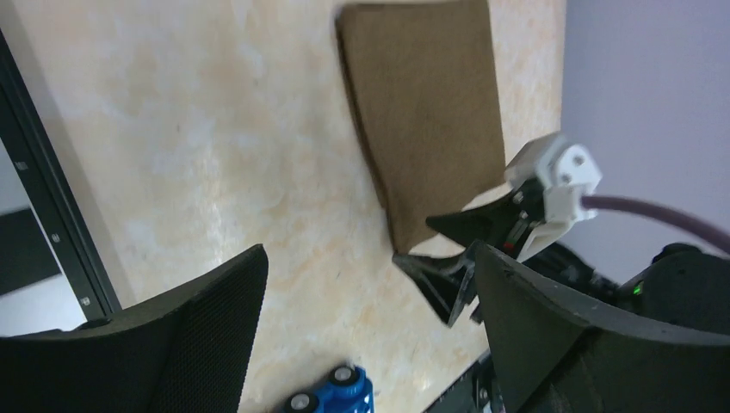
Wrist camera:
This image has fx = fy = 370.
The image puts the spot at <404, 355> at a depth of 430 mm.
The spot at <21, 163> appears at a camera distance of 164 mm.
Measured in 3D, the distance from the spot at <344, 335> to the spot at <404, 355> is 110 mm.
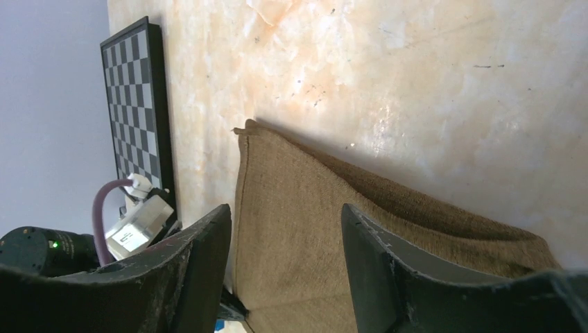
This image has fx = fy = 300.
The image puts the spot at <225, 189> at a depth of 349 mm.
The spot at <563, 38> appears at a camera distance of 118 mm.
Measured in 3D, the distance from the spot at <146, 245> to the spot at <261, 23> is 223 mm.
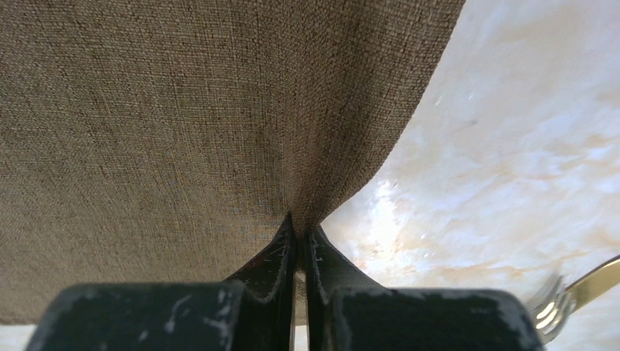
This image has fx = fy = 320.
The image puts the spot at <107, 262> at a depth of 166 mm.
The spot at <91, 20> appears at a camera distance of 93 mm.
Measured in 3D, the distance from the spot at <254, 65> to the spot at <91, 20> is 49 mm.
